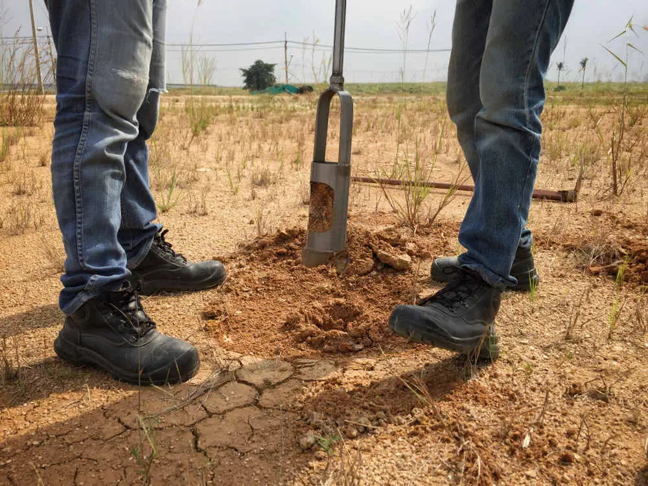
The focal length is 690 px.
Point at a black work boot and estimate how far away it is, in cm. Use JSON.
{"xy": [125, 342], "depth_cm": 130.5}
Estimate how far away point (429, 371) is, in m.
1.312
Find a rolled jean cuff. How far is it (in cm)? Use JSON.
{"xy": [87, 297], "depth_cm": 125.3}
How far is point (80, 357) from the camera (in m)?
1.325
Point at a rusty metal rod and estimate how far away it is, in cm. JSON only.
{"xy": [466, 187], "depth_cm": 244.5}
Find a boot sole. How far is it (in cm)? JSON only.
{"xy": [121, 374], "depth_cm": 129.2}
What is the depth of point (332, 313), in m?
1.555
